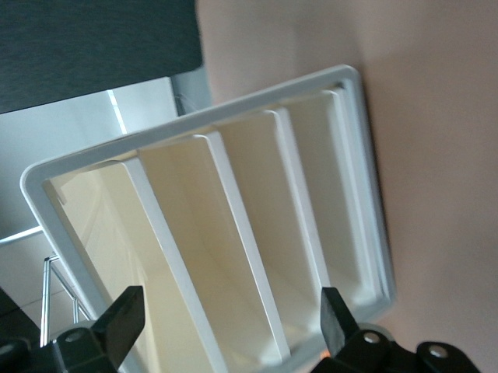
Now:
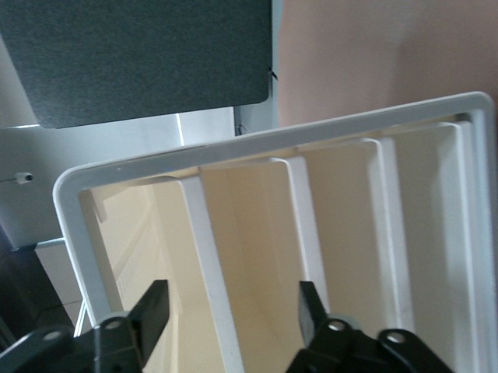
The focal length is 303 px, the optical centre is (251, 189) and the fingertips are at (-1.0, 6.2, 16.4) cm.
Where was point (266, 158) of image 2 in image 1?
[190, 136]
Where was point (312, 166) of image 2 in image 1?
[227, 138]
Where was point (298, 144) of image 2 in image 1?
[213, 122]
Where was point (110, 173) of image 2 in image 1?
[64, 164]
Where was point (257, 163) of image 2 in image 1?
[184, 140]
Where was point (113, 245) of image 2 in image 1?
[77, 222]
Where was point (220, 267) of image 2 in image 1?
[172, 235]
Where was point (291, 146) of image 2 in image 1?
[207, 124]
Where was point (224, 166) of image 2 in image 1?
[157, 146]
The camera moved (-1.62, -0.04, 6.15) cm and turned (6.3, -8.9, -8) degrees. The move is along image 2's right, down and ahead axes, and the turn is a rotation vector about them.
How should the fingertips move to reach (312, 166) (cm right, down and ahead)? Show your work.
Same point in image 1: (227, 138)
Lens distortion: small
Without the rotation = (227, 138) rotated by (-6.3, 8.9, 8) degrees = (279, 172)
Shift in x = 279 − 312 = -33 px
Pixels from centre = 279 − 251 = 28 px
Depth = (focal length × move right − pixels from centre × move ahead) ÷ shift = (303 × (-1.62) − 28 × 6.15) ÷ (-33) = (-490.86 − 172.2) ÷ (-33) = -663.06 ÷ (-33) = 20.1 cm
Right of the camera = (x − centre x) × depth ÷ focal length = (312 − 251) × 20.1 ÷ 303 = 4.0 cm
Down from the camera = (y − centre y) × depth ÷ focal length = (166 − 189) × 20.1 ÷ 303 = -1.5 cm
Offset = (right, down, depth) − fingertips = (4.0, -1.5, 20.1) − (-1.0, 6.2, 16.4) = (5.0, -7.7, 3.7) cm
If I closed now, would that point be between the fingertips? no
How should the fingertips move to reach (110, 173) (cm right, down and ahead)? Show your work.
Same point in image 1: (64, 164)
Lens distortion: small
Without the rotation = (64, 164) rotated by (-6.3, 8.9, 8) degrees = (127, 177)
Shift in x = 127 − 110 = 17 px
Pixels from centre = 127 − 251 = -124 px
Depth = (focal length × move right − pixels from centre × move ahead) ÷ shift = (303 × (-1.62) − (-124) × 6.15) ÷ 17 = (-490.86 − (-762.6)) ÷ 17 = 271.74 ÷ 17 = 16.0 cm
Right of the camera = (x − centre x) × depth ÷ focal length = (110 − 251) × 16.0 ÷ 303 = -7.4 cm
Down from the camera = (y − centre y) × depth ÷ focal length = (173 − 189) × 16.0 ÷ 303 = -0.8 cm
Offset = (right, down, depth) − fingertips = (-7.4, -0.8, 16.0) − (-1.0, 6.2, 16.4) = (-6.4, -7.0, -0.4) cm
If I closed now, would that point be between the fingertips? no
